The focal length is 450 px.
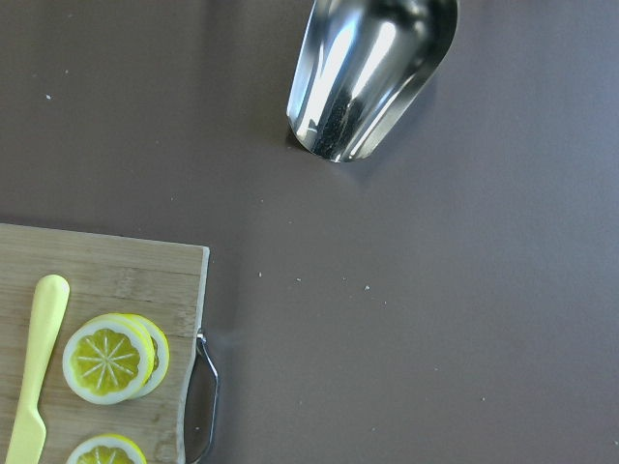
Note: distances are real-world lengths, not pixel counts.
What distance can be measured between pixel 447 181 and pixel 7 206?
0.33 meters

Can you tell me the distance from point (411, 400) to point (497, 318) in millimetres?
91

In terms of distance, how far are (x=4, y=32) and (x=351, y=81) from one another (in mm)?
264

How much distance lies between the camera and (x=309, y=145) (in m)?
0.33

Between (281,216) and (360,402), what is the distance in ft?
0.50

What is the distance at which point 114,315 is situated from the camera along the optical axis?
0.31 meters

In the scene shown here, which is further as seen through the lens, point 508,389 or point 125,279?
point 508,389

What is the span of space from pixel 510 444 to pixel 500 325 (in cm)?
9.1

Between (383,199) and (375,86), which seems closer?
(375,86)

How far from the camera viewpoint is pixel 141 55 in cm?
33.7

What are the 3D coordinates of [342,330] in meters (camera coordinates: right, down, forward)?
(0.024, 0.075, 0.338)

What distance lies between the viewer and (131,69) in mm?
337

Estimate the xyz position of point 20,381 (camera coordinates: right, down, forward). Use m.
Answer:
(-0.204, 0.106, 0.314)

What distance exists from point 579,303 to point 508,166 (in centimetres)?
11.8

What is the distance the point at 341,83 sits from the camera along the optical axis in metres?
0.32

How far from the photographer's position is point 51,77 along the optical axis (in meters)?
0.34

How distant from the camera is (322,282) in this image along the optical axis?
0.34 meters

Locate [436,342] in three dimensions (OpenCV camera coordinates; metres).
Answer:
(0.096, 0.085, 0.340)

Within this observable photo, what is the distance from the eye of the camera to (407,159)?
341 millimetres

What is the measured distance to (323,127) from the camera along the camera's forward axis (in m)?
0.33

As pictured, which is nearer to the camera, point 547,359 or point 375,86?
point 375,86
